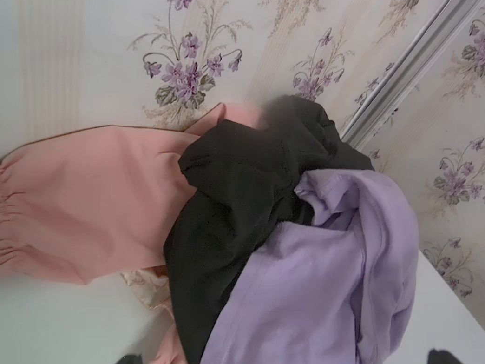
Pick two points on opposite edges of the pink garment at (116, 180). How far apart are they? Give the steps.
Physical size ≈ 12.7 cm
Edge pixels: (106, 126), (133, 268)
Size in the image = √((133 - 106)² + (268 - 126)²) = 145 px
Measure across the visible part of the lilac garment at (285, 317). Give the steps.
Physical size ≈ 14.6 cm
Edge pixels: (232, 294), (383, 359)
Size in the image = √((383 - 232)² + (359 - 294)²) = 164 px
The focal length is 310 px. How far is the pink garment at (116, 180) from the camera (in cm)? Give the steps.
Depth = focal length × physical size / size in the image = 310 × 12.7 / 145 = 27.2 cm
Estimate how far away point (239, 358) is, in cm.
25.2
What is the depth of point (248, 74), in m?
0.39
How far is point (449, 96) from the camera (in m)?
0.58
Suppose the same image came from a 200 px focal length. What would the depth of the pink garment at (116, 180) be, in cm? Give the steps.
Depth = focal length × physical size / size in the image = 200 × 12.7 / 145 = 17.5 cm
